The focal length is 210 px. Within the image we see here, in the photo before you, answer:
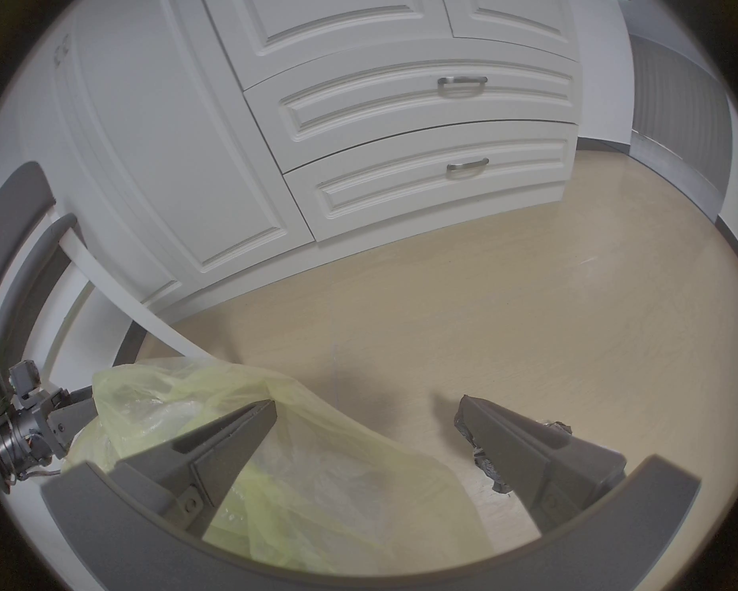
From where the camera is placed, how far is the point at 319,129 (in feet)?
1.04

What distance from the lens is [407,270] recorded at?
1.552 feet

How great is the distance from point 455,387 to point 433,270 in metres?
0.26

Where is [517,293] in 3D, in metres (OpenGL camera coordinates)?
(0.295, 0.006, -0.359)

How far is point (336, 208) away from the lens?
0.45 meters

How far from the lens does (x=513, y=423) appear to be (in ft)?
0.20

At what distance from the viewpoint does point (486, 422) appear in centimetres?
7.2

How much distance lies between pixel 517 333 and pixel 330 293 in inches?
15.83

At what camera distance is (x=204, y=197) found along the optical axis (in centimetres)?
35.5

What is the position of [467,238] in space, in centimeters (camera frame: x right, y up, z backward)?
(25.4, 14.7, -49.0)

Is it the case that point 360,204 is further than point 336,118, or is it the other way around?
point 360,204

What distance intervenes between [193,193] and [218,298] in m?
0.36

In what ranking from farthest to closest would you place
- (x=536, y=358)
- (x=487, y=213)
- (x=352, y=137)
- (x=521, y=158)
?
(x=487, y=213), (x=521, y=158), (x=352, y=137), (x=536, y=358)

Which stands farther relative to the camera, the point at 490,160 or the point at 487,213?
the point at 487,213

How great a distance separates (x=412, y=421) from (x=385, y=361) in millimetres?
109

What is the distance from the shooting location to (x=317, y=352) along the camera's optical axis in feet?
1.29

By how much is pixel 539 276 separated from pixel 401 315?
313 millimetres

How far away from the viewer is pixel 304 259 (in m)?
0.55

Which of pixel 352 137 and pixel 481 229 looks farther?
pixel 481 229

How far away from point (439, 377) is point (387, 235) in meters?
0.37

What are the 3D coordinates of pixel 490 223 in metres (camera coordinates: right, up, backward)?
(0.336, 0.201, -0.506)

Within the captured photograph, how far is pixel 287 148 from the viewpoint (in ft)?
1.08

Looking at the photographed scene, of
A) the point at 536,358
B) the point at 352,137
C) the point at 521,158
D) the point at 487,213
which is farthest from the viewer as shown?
the point at 487,213
